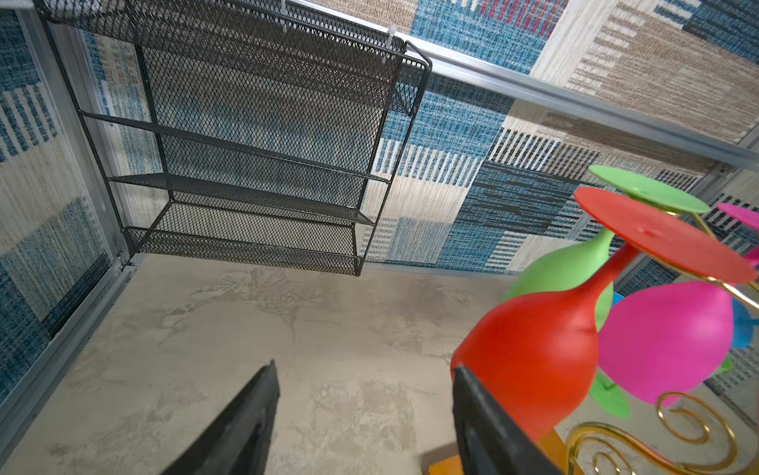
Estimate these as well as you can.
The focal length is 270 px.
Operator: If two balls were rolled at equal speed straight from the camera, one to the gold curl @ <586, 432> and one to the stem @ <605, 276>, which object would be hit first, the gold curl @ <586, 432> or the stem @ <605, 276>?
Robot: the stem
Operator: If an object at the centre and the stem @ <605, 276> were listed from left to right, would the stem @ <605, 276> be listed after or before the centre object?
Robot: after
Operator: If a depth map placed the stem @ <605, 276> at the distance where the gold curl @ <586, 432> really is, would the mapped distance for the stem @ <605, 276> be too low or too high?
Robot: too high
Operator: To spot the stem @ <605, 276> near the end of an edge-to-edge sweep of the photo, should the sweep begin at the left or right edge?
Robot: left
